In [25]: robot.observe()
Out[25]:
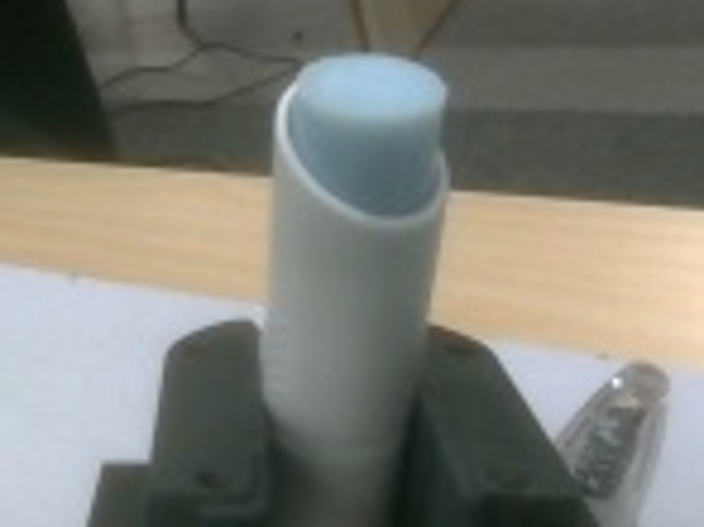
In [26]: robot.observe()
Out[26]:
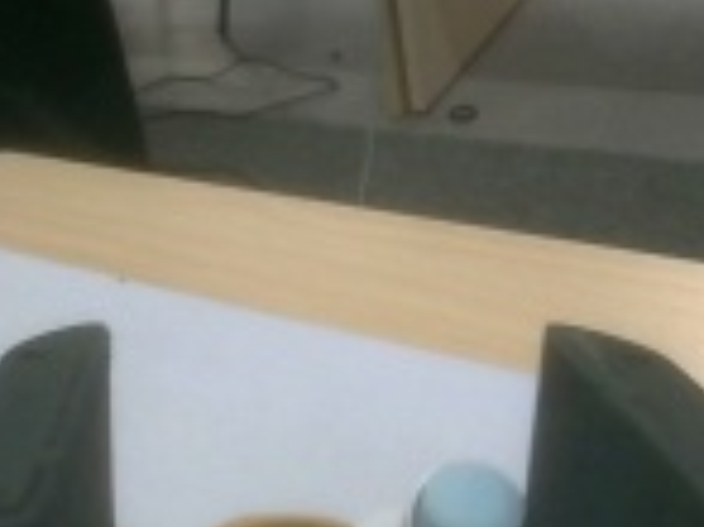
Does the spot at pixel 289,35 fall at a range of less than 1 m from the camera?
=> nope
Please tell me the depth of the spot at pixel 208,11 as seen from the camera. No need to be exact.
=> The depth is 2.4 m.
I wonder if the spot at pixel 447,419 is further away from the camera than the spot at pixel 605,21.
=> nope
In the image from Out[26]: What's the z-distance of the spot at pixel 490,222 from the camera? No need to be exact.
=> Maybe 1.6 m.
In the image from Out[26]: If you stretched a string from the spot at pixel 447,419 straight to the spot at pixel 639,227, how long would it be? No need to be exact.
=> Close to 1.3 m.
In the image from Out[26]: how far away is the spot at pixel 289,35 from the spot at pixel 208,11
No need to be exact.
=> That's roughly 0.3 m.
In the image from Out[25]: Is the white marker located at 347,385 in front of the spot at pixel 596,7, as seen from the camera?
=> yep
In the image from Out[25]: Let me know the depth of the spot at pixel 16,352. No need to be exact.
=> About 0.4 m.
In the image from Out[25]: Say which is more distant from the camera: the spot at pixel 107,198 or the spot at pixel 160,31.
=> It would be the spot at pixel 160,31.
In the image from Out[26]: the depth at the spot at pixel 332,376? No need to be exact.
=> It's 0.4 m away.
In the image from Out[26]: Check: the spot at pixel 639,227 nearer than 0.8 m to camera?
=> nope
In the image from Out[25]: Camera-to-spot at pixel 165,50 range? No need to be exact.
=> It's about 2.1 m away.
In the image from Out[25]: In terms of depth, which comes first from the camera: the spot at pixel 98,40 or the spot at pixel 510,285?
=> It's the spot at pixel 510,285.
